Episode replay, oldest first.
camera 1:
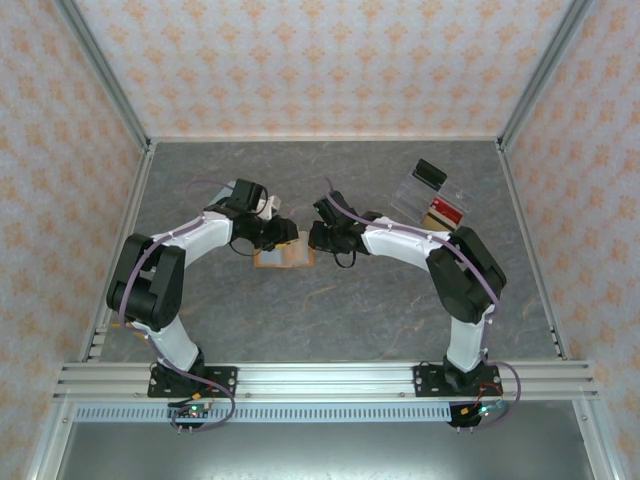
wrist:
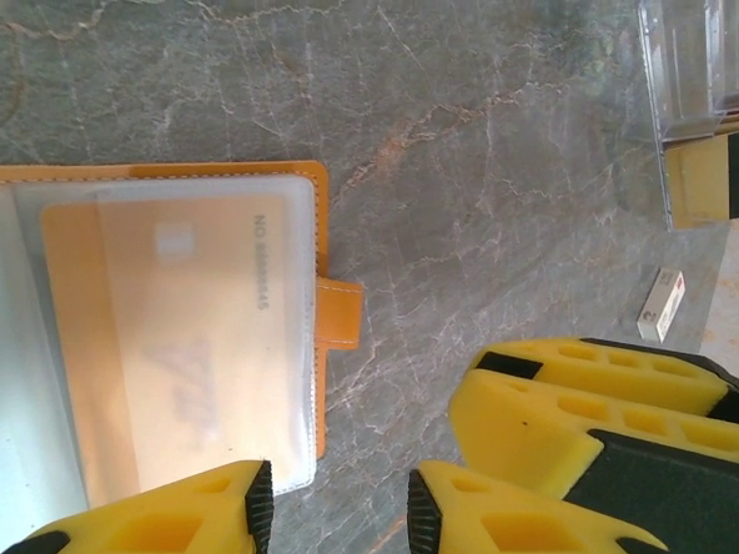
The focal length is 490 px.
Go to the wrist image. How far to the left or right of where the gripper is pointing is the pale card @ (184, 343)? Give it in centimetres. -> left: 4.0 cm
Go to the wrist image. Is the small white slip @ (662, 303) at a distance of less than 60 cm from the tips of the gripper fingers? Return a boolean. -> true
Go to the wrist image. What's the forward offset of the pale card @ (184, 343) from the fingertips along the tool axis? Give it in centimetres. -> 3.9 cm
